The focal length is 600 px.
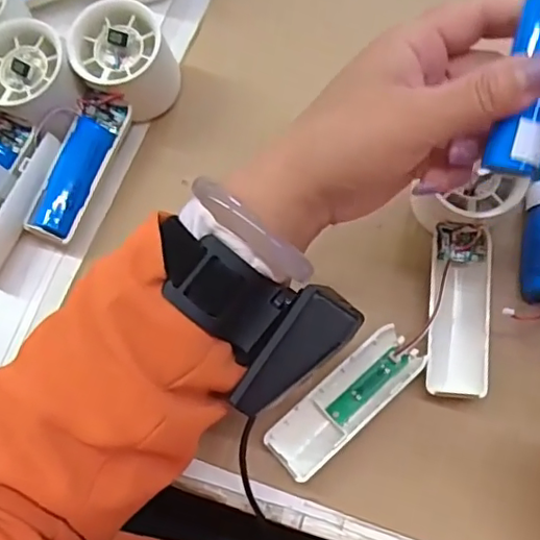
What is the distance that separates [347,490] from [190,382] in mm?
119

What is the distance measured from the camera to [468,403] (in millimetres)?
338

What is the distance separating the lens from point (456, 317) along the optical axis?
0.34m

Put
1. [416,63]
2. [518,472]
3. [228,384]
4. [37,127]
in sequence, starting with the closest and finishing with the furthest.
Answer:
[416,63] → [228,384] → [518,472] → [37,127]

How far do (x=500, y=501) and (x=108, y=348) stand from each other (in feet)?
0.74

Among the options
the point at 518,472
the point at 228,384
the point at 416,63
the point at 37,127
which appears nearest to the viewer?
the point at 416,63

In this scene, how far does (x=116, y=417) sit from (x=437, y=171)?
0.583ft

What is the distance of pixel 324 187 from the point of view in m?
0.25

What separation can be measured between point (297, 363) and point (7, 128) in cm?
24.5

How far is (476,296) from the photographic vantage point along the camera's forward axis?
33.6cm

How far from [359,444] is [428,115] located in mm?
189

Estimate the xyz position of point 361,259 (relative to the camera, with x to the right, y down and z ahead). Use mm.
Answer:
(57, -6, 368)

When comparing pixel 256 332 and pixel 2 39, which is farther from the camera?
pixel 2 39

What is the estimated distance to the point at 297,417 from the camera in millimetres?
325

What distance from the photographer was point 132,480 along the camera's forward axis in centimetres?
28.5

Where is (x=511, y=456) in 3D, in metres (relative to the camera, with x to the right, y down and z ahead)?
(0.136, 0.105, 0.326)

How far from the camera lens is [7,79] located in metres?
0.38

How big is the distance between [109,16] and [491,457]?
1.138 ft

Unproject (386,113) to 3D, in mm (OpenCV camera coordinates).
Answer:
(47, -63, 241)

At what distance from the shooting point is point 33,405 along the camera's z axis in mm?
266

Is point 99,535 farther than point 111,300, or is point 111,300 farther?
point 99,535

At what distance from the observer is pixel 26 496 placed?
0.863 ft
